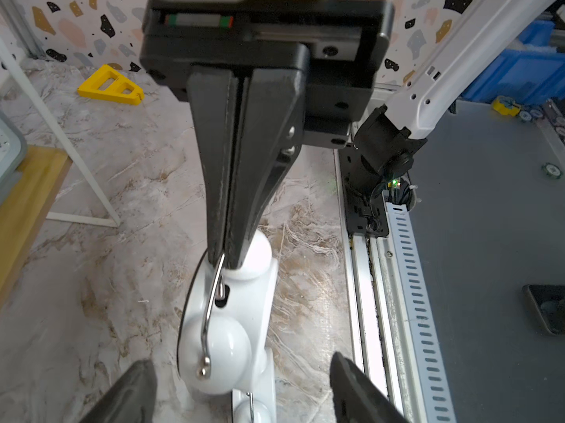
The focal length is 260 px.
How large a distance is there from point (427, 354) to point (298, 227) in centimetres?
25.2

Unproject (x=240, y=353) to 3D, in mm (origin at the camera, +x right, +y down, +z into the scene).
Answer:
(-21, 63, 122)

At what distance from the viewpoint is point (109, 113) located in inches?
19.99

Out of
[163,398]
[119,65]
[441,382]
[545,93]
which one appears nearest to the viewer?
[163,398]

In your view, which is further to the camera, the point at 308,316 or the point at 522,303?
the point at 522,303

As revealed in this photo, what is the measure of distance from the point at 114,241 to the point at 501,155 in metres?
0.805

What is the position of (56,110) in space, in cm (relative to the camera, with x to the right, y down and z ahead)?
(-46.7, -19.7, 48.9)

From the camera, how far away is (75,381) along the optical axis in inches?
11.35

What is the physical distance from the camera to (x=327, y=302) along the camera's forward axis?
1.355 ft

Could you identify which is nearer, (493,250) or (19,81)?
(19,81)

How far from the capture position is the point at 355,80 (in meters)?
0.121

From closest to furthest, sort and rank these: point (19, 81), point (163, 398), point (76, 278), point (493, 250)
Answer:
point (19, 81) → point (163, 398) → point (76, 278) → point (493, 250)

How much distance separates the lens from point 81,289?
340 mm

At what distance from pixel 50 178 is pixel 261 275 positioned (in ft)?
0.876

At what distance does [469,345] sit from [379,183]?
26.0cm

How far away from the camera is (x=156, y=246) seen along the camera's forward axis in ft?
1.295

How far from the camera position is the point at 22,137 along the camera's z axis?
0.773 feet

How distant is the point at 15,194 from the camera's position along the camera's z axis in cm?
22.9

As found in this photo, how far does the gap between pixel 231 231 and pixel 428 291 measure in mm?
441

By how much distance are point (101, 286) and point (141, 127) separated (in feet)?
1.014

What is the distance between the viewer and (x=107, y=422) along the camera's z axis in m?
0.057

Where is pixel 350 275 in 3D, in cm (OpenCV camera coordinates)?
(10.5, 9.8, 44.3)

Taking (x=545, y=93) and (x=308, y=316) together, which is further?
(x=545, y=93)
